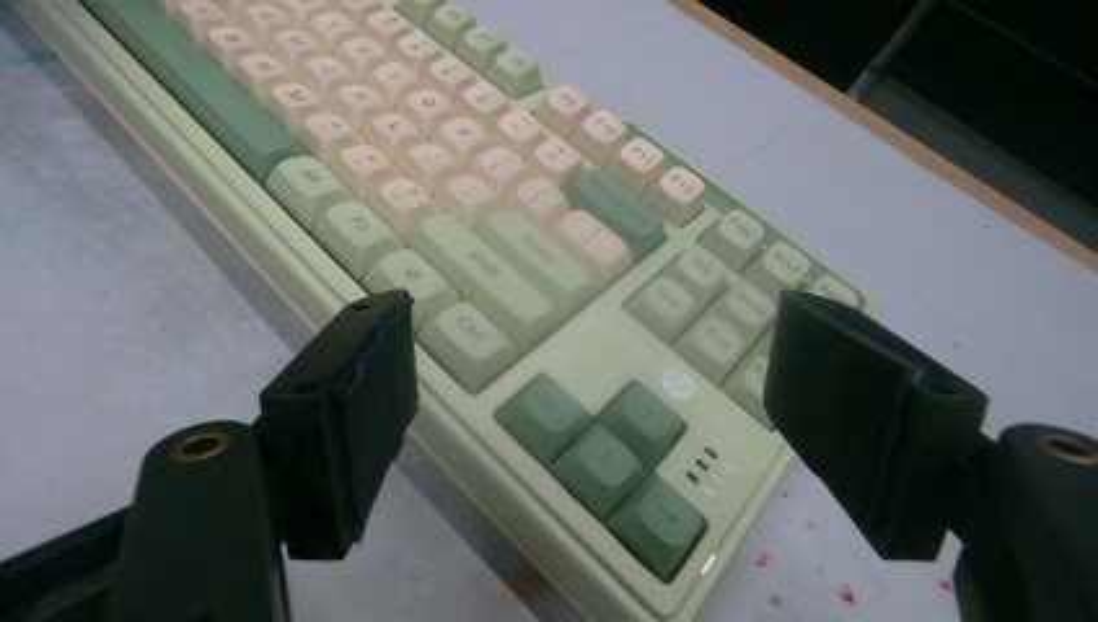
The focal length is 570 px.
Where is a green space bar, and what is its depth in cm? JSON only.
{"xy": [252, 136], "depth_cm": 17.3}
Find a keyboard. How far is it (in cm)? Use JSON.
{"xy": [376, 141], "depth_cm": 18.9}
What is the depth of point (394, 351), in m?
0.089
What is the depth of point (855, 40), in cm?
142.8
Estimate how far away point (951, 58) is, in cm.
131.0
